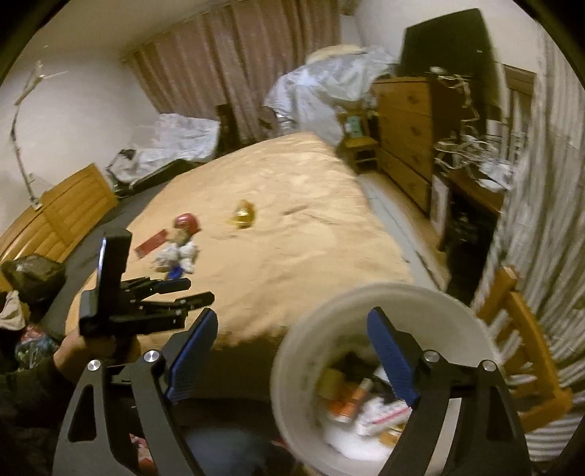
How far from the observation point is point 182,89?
2013 mm

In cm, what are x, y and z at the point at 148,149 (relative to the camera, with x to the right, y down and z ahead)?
(-155.1, -107.4, 189.1)

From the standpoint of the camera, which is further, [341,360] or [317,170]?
[317,170]

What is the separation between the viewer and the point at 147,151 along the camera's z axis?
73.84 inches

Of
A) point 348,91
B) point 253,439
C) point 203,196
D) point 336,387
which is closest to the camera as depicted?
point 336,387

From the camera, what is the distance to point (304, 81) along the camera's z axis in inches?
64.88

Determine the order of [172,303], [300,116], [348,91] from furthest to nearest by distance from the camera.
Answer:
1. [300,116]
2. [348,91]
3. [172,303]

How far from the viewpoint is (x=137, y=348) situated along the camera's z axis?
212 millimetres

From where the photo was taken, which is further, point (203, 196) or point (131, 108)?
point (131, 108)

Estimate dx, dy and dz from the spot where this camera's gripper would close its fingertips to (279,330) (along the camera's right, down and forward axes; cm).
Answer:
(-1.9, 8.5, 19.0)

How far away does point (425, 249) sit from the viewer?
39.89 inches

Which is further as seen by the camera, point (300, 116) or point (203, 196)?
point (300, 116)

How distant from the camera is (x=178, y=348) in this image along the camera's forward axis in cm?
8.2

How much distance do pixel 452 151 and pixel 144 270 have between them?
4.119ft

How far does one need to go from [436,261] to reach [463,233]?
27.0 centimetres

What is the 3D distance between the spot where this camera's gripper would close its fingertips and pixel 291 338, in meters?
0.14

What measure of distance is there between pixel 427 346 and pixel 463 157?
880 millimetres

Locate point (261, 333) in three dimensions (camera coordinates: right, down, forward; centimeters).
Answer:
(-4.6, 12.9, 32.4)

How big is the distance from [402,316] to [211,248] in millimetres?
442

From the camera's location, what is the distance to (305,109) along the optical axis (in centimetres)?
174.1

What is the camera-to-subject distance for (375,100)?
148.1 centimetres

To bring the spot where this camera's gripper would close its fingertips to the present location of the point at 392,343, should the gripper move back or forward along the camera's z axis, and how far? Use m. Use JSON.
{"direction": "back", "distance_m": 0.041}

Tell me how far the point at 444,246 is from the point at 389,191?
71.7 cm

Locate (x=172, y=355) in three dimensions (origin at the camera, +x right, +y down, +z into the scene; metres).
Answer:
(-0.050, 0.045, 0.077)

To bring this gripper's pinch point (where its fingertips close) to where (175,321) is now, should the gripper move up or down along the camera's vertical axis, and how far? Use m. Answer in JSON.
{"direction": "down", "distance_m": 0.039}

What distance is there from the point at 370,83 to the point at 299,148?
122.8 centimetres

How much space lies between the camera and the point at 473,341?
0.610 feet
